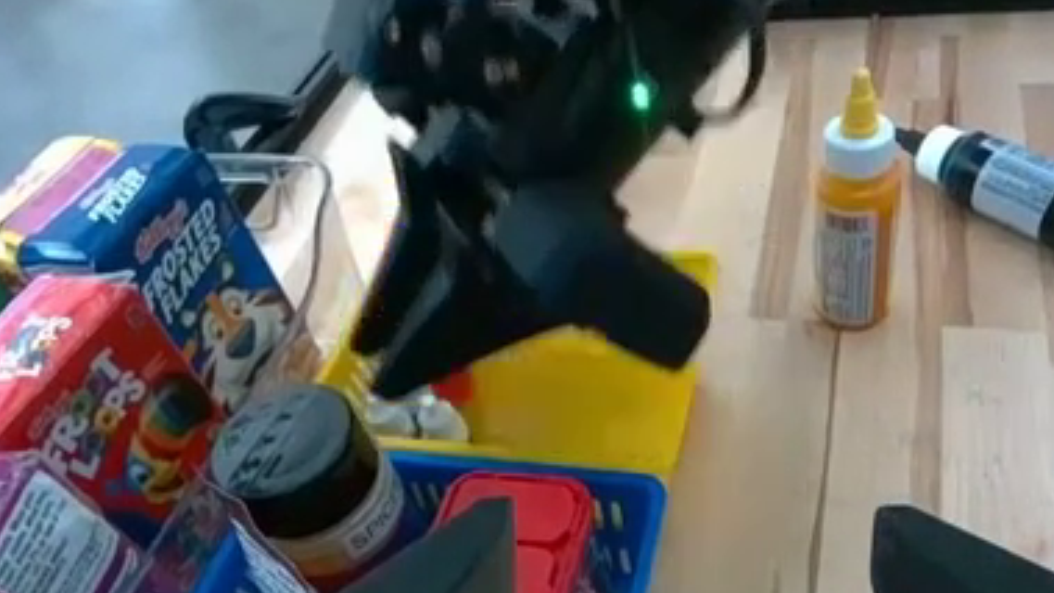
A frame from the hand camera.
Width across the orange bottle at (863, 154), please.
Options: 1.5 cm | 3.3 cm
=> 3.3 cm
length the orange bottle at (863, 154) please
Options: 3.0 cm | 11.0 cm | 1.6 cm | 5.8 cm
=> 11.0 cm
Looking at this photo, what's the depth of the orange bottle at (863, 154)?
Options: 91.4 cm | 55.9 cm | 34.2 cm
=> 34.2 cm
